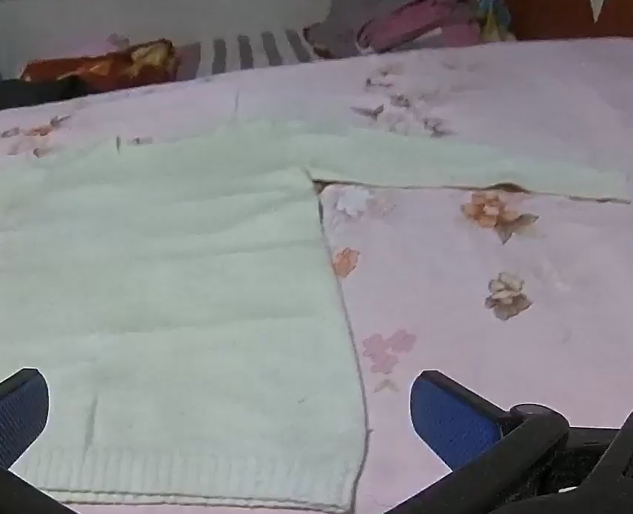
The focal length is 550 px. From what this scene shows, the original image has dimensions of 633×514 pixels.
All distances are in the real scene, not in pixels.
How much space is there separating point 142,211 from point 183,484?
345 millimetres

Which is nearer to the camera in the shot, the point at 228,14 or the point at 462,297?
the point at 462,297

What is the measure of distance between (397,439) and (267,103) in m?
0.60

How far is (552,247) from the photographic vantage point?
48.8 cm

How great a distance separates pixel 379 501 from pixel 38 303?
34.5cm

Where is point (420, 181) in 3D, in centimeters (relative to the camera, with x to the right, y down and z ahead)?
(11.7, -8.3, 60.1)

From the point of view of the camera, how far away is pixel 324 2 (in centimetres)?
219.0

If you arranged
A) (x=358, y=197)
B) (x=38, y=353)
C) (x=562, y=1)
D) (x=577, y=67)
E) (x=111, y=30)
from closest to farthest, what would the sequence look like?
(x=38, y=353), (x=358, y=197), (x=577, y=67), (x=562, y=1), (x=111, y=30)

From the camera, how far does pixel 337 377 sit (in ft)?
1.27

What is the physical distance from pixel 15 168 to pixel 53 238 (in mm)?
243

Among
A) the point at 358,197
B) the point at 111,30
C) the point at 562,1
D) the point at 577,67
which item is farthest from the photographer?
the point at 111,30

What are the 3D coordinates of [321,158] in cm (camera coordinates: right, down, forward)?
(0.7, -11.7, 65.4)

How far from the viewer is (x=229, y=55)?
1973mm

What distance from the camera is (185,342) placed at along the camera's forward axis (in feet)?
1.36

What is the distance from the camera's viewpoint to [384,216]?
0.55 m

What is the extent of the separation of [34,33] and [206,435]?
231.7 centimetres

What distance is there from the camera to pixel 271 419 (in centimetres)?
35.6

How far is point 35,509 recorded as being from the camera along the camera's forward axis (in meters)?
0.06

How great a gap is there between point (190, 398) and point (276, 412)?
6.2 cm

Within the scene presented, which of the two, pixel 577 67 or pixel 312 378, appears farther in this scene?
pixel 577 67

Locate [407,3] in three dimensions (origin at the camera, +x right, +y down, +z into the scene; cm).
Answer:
(31.9, -81.8, 165.4)

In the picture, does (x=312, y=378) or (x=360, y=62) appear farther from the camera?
(x=360, y=62)

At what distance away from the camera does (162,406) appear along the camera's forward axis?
1.195 ft
